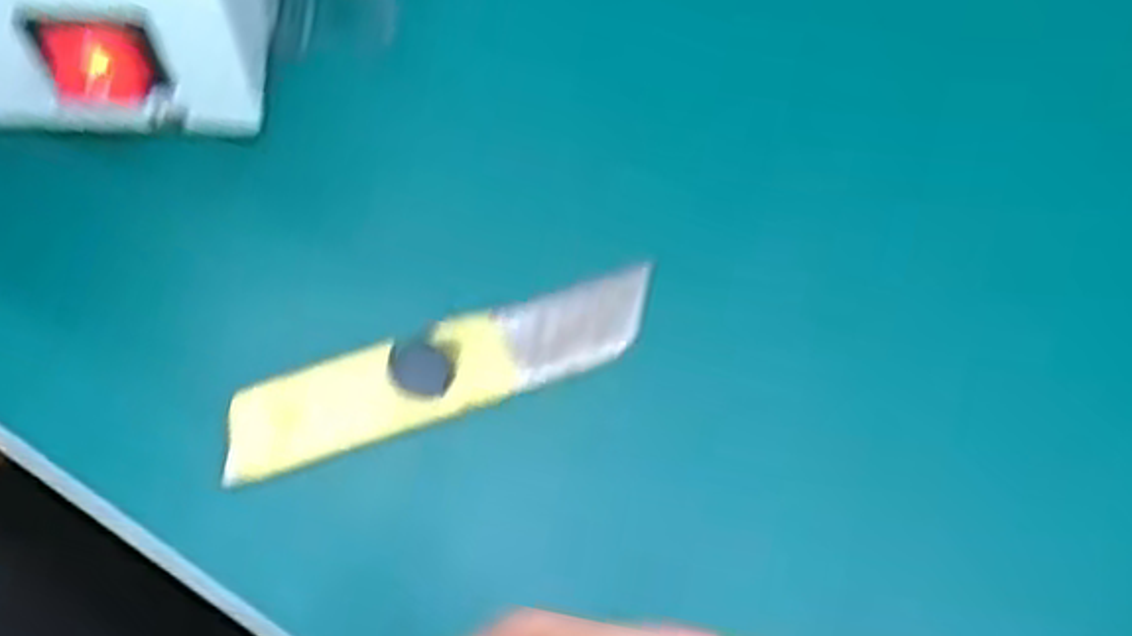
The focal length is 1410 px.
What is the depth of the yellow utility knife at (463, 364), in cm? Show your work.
Edge pixels: (224, 444), (645, 303)
Actual span across the view ≈ 9.8 cm
Apparent span = √((645 - 224)² + (444 - 303)²) = 444 px
Distance = focal length · actual span / apparent span = 1410 · 9.8 / 444 = 31.1 cm
